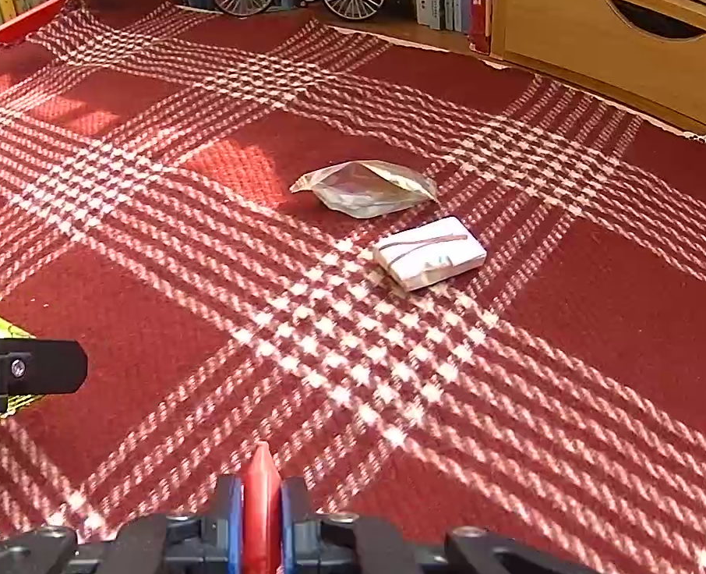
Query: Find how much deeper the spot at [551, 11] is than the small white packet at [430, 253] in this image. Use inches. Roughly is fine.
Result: It's 6 inches deeper.
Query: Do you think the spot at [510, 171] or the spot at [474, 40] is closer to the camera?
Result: The nearer one is the spot at [510, 171].
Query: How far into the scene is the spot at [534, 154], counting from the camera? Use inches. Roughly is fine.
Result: It's 13 inches away.
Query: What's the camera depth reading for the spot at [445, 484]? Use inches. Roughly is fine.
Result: Around 8 inches.
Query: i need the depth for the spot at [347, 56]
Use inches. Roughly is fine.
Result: Estimated at 17 inches.
